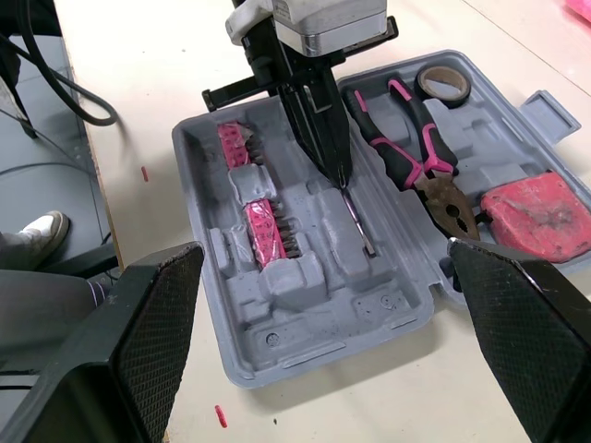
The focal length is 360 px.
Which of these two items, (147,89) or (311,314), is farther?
(147,89)

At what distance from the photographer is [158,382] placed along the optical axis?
0.069 metres

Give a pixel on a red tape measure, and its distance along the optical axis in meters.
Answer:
(540, 208), 0.225 meters

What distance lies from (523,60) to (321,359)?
1.063ft

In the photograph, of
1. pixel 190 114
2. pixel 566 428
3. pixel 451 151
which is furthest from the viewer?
pixel 190 114

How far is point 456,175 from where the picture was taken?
0.251 meters

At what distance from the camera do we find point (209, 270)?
22.3cm

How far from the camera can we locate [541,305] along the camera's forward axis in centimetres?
6.6

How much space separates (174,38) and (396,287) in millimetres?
337

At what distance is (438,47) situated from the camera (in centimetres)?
34.1

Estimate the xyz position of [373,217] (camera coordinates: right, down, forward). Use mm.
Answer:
(49, -4, 234)

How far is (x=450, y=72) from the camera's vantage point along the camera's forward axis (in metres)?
0.304

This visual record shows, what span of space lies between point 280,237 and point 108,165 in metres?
0.171

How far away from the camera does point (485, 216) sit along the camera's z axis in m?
0.233

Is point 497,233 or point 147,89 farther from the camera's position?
point 147,89

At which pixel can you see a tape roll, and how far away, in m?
(441, 83), 0.300 m

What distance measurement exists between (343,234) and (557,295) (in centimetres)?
16.6

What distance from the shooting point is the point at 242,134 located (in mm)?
278

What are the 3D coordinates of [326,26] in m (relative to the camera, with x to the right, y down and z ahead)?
(0.013, -0.084, 0.153)

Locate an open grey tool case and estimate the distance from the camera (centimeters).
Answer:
[369, 309], 21.0 centimeters
